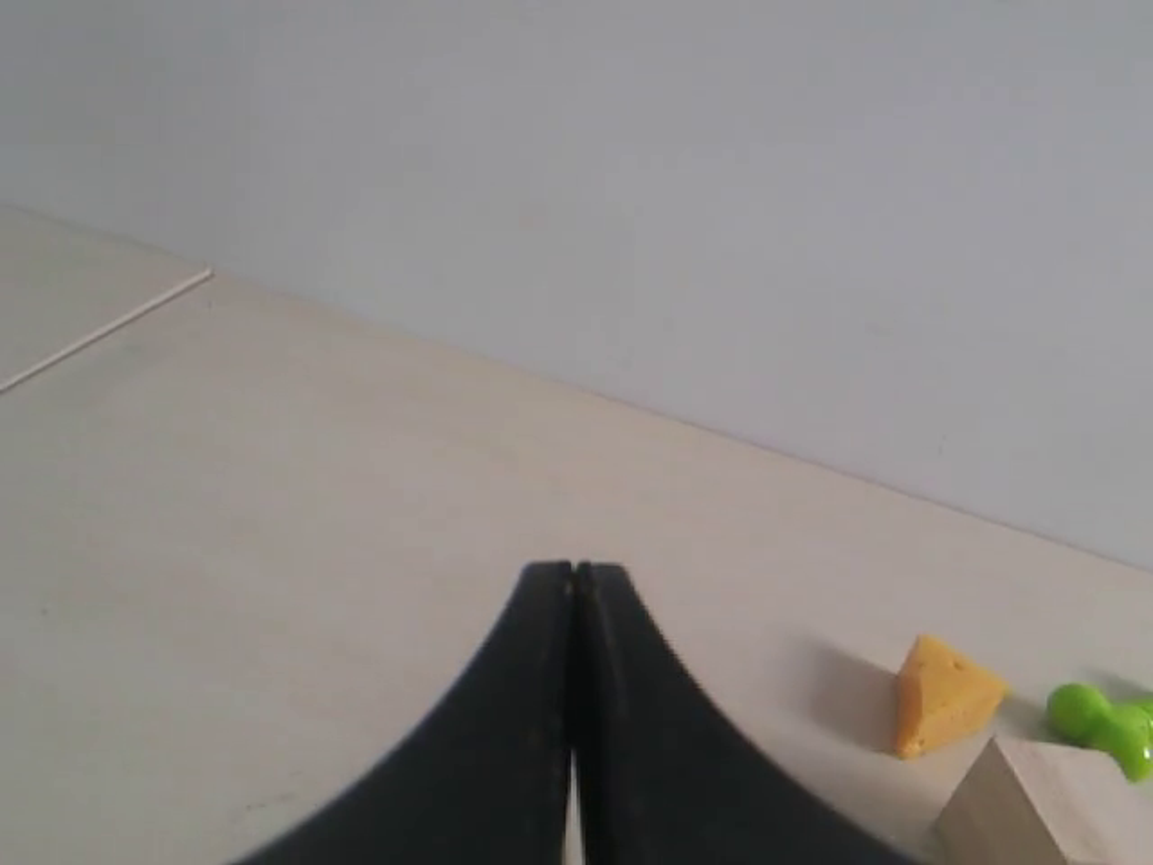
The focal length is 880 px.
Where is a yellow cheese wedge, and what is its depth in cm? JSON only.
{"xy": [946, 694], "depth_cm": 44.0}
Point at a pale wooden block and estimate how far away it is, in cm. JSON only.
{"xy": [1034, 802], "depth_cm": 35.2}
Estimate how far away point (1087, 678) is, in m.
0.543
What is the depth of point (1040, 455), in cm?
68.9
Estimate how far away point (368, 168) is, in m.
0.668
